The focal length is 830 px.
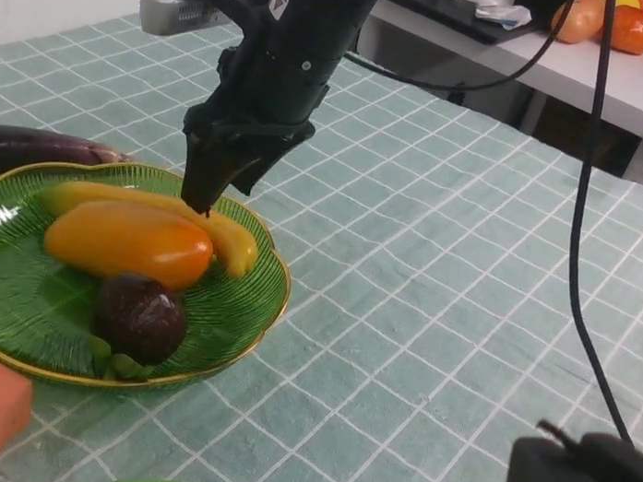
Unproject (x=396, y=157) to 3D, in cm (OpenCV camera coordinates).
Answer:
(7.7, -8.7, 88.7)

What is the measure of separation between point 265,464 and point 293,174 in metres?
0.36

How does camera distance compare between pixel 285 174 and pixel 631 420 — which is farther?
pixel 285 174

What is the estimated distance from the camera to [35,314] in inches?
22.27

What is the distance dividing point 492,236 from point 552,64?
51.1 cm

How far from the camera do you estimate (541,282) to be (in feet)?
2.46

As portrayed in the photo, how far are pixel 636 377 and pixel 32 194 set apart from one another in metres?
0.49

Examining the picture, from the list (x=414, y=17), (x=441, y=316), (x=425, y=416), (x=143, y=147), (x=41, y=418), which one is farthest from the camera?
(x=414, y=17)

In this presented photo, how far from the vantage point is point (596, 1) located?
1.31 meters

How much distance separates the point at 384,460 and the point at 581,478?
44.7 centimetres

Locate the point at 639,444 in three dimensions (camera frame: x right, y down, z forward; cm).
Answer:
(22.2, 14.4, 60.5)

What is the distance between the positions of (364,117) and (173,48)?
0.792 ft

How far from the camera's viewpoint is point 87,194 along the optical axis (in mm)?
630

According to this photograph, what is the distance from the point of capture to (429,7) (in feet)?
4.24

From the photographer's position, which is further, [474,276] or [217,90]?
[474,276]

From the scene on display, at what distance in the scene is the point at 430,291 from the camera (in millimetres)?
701

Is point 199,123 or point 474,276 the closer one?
point 199,123

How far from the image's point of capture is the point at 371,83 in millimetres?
1032

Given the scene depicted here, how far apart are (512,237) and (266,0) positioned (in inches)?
14.80

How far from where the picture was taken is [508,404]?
609 mm

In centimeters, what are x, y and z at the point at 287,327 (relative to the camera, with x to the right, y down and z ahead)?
(-2.5, 6.5, 62.0)

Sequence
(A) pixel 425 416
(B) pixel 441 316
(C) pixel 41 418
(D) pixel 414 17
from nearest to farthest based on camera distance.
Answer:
(C) pixel 41 418, (A) pixel 425 416, (B) pixel 441 316, (D) pixel 414 17

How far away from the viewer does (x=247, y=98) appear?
527 millimetres
